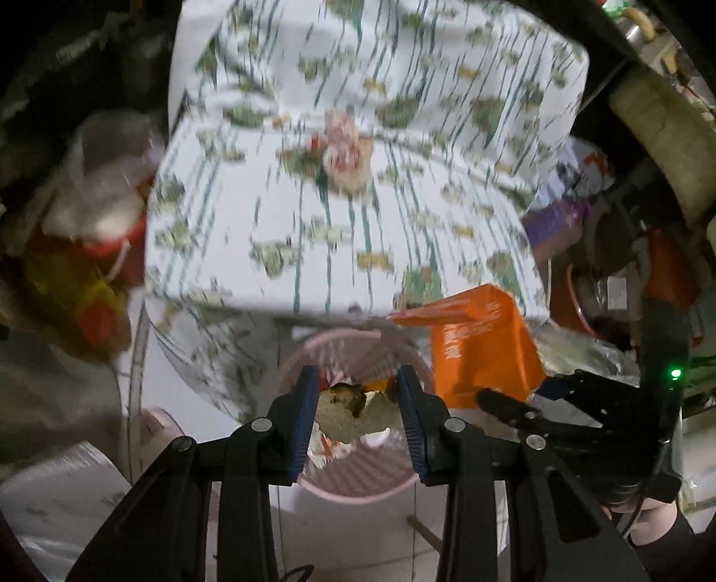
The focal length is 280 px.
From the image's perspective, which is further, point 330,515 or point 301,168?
point 330,515

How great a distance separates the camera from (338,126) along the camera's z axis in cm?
26.7

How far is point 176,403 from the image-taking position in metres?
0.435

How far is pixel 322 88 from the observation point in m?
0.324

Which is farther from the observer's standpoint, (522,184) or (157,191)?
(522,184)

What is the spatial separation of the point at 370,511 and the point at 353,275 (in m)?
0.514

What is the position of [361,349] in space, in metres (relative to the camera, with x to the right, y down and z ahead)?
(0.007, 0.073, 0.412)

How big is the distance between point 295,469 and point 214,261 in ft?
0.719

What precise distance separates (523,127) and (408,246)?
327mm

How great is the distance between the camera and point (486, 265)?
345 mm

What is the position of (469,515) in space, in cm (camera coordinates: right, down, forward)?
(2.5, 4.8, 4.4)

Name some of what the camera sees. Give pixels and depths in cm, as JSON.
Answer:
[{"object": "pink slotted bin", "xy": [358, 485], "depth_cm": 33.0}]

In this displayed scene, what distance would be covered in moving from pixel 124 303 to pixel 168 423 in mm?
250

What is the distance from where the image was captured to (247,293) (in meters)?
0.232

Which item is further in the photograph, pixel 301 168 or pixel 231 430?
pixel 231 430

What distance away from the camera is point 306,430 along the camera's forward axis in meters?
0.085

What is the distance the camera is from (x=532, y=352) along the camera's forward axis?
0.174 m

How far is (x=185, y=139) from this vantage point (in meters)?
0.259
